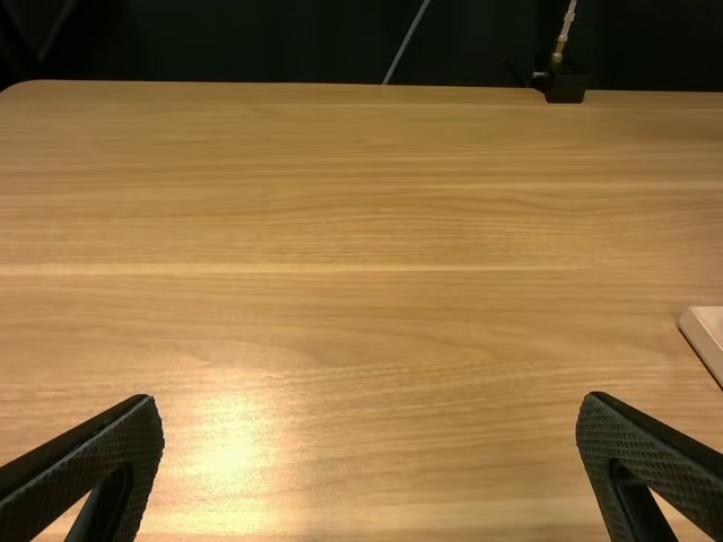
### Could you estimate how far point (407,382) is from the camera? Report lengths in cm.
Around 24.5 centimeters.

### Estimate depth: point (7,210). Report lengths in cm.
That's 35.0 centimeters.

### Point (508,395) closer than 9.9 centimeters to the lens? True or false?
false

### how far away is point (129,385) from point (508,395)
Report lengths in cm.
approx 20.6 centimeters

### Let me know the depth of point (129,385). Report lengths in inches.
Close to 9.4 inches.

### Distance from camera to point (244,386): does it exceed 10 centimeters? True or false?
true

